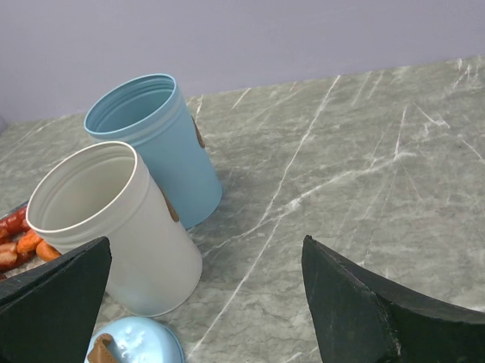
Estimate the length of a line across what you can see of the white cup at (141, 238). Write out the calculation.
Actual size ≈ 18.1 cm
Edges: (56, 166), (196, 284)
Apparent size = √((196 - 56)² + (284 - 166)²) = 183 px
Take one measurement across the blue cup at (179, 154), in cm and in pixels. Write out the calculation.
Actual size ≈ 17.9 cm
Edges: (114, 89), (221, 196)
Apparent size = √((221 - 114)² + (196 - 89)²) = 151 px
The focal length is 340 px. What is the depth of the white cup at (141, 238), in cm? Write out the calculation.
Depth = focal length × actual size / apparent size = 340 × 18.1 / 183 = 33.6 cm
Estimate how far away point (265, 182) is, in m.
0.43
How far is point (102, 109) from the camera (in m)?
0.38
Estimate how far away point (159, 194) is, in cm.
30.5
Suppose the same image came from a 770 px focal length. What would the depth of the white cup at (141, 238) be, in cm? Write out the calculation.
Depth = focal length × actual size / apparent size = 770 × 18.1 / 183 = 76.2 cm
